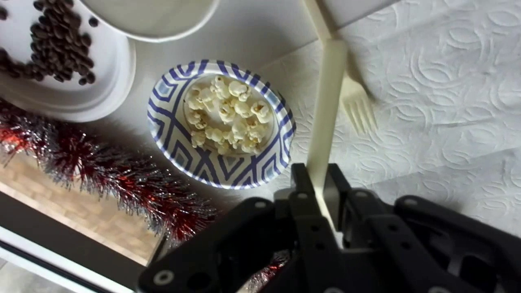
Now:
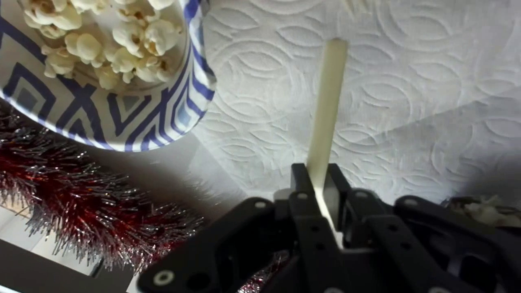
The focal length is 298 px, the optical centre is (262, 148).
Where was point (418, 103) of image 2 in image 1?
[389, 169]
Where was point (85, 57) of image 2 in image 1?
[215, 140]
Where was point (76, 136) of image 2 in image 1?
[203, 180]
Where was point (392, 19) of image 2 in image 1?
[375, 133]
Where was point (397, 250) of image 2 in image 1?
on the gripper
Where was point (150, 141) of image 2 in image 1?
[247, 185]
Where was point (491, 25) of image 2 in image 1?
[420, 139]
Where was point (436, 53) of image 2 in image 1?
[396, 148]
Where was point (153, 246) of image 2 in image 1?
hidden
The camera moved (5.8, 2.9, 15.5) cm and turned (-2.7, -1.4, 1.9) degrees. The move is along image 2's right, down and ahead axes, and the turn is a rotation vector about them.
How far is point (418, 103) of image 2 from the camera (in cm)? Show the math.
Match in image 1: (389, 169)
Lens distortion: small
Corrected for the turn = (389, 169) rotated by (2.7, 1.4, -1.9) degrees = (398, 151)
Disparity in y = 151 - 103 = 48 px
Pixels from centre = 151 - 148 = 3 px
Depth = (focal length * move down - pixels from centre * move ahead) / disparity = (298 * 2.9 - 3 * 15.5) / 48 = (864.2 - 46.5) / 48 = 817.7 / 48 = 17.0 cm
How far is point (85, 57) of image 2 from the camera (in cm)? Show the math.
Match in image 1: (215, 140)
Lens distortion: small
Corrected for the turn = (215, 140) rotated by (2.7, 1.4, -1.9) degrees = (222, 127)
Disparity in x = 222 - 85 = 137 px
Pixels from centre = 222 - 262 = -40 px
Depth = (focal length * move right - pixels from centre * move ahead) / disparity = (298 * 5.8 - (-40) * 15.5) / 137 = (1728.4 - (-620)) / 137 = 2348.4 / 137 = 17.1 cm
